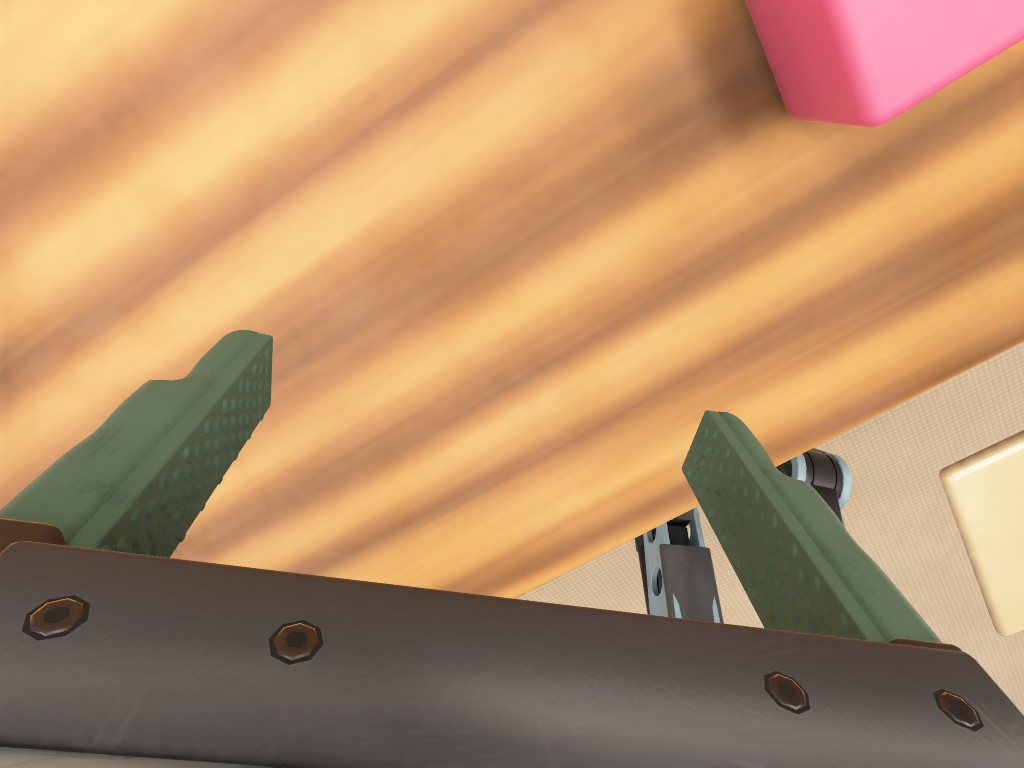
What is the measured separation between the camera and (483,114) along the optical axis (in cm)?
19.3

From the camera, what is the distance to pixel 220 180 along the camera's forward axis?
0.199 metres

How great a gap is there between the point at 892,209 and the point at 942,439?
1489 millimetres

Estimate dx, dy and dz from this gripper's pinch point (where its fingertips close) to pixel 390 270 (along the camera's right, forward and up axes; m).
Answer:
(-0.040, 0.063, 0.048)

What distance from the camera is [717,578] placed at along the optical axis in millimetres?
1565

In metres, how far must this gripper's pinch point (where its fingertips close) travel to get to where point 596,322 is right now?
0.090

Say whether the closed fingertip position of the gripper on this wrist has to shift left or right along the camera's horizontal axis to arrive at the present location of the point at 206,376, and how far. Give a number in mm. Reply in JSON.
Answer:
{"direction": "left", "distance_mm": 56}

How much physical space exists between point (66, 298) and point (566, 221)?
0.185 m

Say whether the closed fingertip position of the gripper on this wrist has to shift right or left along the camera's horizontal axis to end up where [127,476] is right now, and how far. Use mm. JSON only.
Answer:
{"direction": "left", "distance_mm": 53}

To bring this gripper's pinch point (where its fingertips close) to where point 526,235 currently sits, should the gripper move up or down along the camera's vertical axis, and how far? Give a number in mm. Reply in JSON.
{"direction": "up", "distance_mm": 60}

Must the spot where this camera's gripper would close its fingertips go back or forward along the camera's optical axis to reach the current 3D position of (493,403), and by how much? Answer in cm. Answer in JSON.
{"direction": "forward", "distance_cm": 9.0}

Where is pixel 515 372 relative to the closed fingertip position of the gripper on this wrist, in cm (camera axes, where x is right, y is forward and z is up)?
(0.6, 8.4, 1.1)

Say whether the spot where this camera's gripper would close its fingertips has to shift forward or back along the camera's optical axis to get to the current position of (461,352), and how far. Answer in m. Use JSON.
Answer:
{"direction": "forward", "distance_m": 0.079}

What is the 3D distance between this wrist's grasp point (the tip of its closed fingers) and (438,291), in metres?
0.082

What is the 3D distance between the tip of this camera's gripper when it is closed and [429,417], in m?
0.097

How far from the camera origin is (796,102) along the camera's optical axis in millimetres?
184

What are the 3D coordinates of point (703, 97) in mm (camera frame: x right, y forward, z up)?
(64, 194, 95)

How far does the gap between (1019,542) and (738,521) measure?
25.0cm

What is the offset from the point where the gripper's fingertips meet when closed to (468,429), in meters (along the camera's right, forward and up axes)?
(-0.013, 0.095, -0.013)

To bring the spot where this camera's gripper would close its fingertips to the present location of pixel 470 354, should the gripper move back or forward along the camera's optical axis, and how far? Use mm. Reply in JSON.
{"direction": "forward", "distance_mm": 80}
